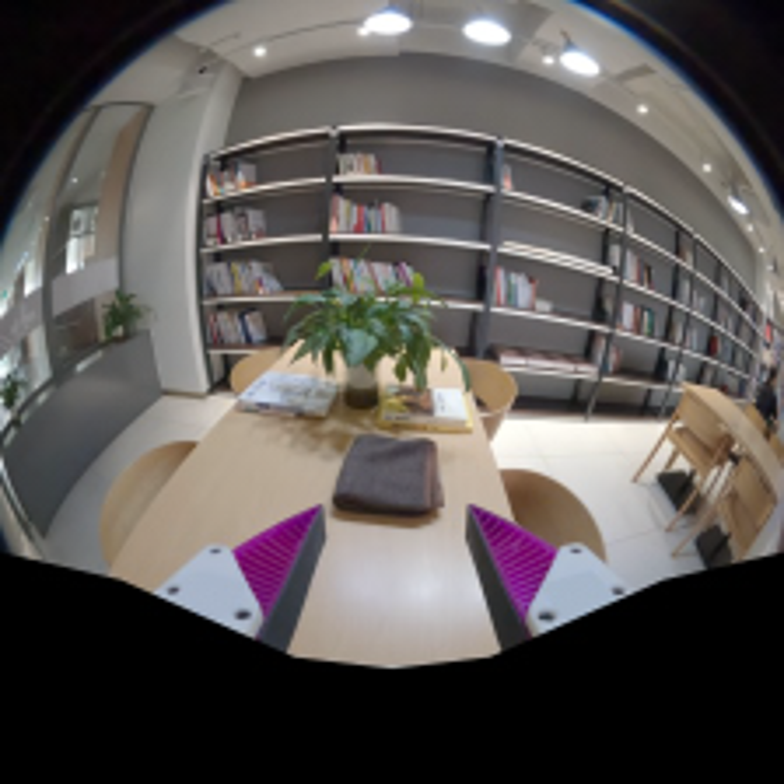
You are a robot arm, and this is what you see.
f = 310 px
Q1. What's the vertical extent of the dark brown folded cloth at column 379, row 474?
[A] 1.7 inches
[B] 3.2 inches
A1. [A] 1.7 inches

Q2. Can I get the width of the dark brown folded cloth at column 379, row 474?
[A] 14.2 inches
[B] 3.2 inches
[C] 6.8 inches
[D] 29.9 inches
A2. [C] 6.8 inches

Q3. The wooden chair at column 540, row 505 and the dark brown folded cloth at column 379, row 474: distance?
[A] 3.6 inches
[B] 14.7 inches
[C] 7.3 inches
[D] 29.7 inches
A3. [B] 14.7 inches

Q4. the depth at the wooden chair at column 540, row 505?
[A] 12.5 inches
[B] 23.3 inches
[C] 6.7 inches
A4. [B] 23.3 inches

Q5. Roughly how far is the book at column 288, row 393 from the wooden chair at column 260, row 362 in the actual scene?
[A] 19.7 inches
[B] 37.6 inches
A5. [A] 19.7 inches

